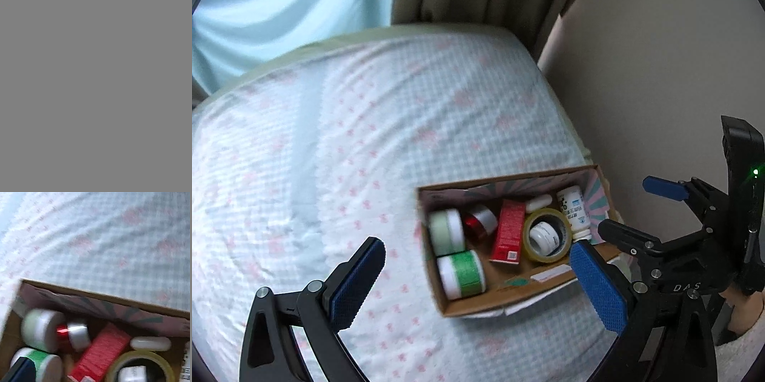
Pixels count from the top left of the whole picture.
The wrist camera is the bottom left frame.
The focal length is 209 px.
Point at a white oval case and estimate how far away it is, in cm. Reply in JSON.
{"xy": [151, 343], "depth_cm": 28.6}
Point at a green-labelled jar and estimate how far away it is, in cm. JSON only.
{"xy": [42, 370], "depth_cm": 26.3}
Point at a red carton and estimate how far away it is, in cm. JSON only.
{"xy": [102, 362], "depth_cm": 28.3}
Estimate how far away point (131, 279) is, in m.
0.366
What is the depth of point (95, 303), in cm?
27.7
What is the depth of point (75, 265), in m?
0.390
